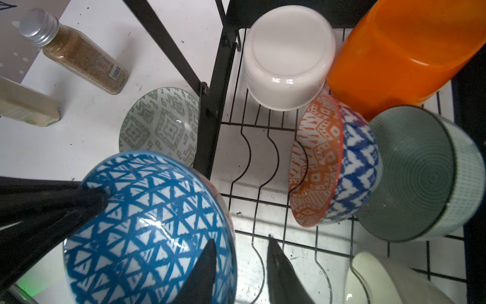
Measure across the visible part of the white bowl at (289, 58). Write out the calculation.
Real size ≈ 9.6 cm
Edges: (244, 47), (329, 68)
Size in pixels = √((329 - 244)² + (68 - 47)²) = 88 px
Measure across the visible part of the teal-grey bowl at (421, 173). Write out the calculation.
Real size ≈ 9.1 cm
Edges: (415, 241), (433, 113)
Size in pixels = √((433 - 415)² + (241 - 113)²) = 129 px
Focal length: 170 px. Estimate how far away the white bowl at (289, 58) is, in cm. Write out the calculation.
Depth = focal length · real size / size in pixels = 170 · 9.6 / 88 = 18.5 cm
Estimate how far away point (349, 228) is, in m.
0.208
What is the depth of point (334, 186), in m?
0.113
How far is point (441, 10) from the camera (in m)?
0.144
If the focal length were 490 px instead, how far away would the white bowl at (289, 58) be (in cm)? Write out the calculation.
Depth = focal length · real size / size in pixels = 490 · 9.6 / 88 = 53.5 cm
